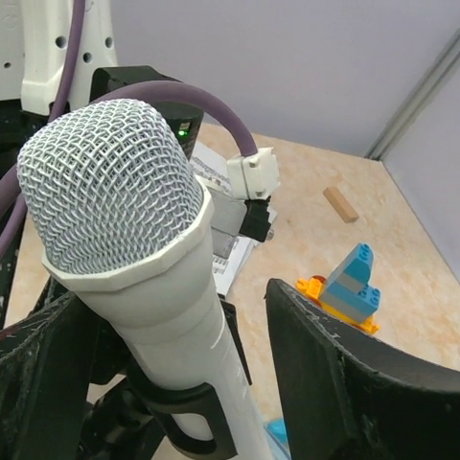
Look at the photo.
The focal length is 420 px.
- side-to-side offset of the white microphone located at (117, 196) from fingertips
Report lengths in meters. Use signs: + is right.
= -0.014
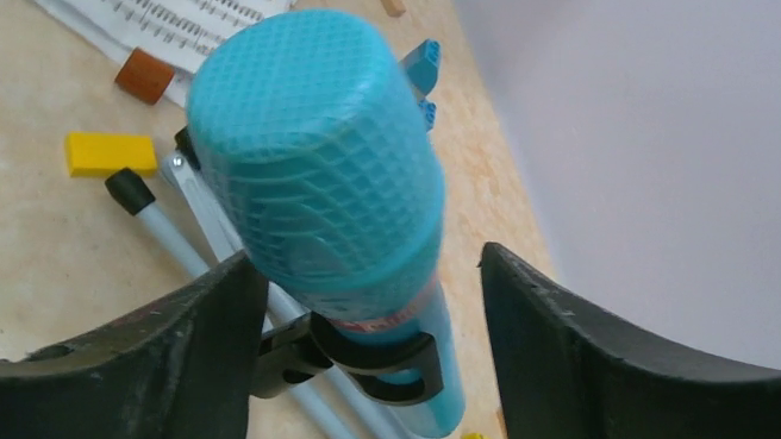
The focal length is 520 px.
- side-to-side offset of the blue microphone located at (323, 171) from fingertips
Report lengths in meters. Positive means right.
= -0.006
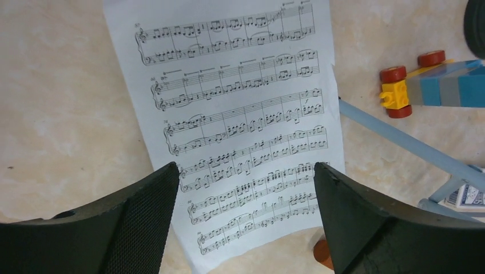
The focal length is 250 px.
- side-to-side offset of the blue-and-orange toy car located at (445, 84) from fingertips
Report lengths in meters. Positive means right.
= +0.204
